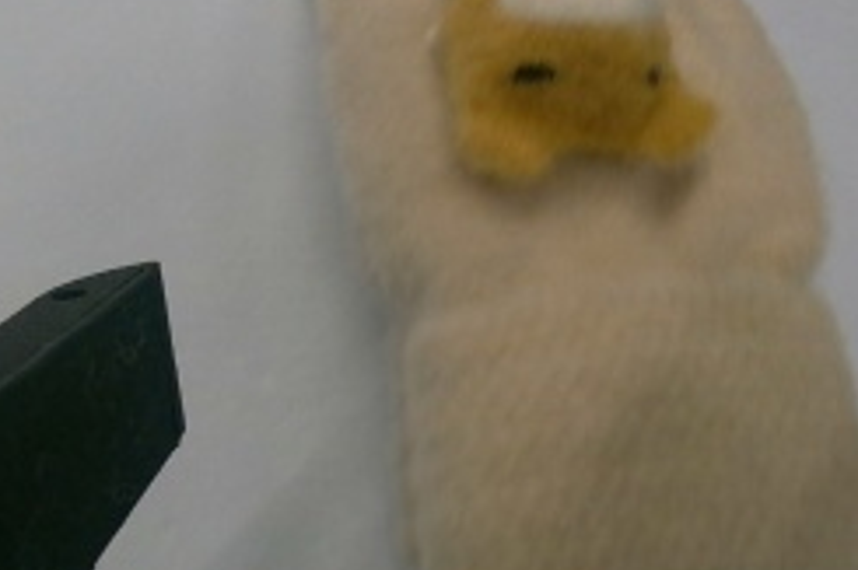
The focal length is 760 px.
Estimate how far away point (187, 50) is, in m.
0.18
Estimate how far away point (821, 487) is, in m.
0.11
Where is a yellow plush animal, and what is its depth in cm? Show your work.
Position in the image: (569, 61)
Endpoints: (439, 55), (652, 0)
Apparent size = √((652 - 439)² + (55 - 0)²) = 220 px
Real size ≈ 3.6 cm
Depth = focal length × real size / apparent size = 760 × 3.6 / 220 = 12.4 cm
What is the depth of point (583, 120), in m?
0.12
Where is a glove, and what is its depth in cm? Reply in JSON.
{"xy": [639, 456], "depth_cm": 10.5}
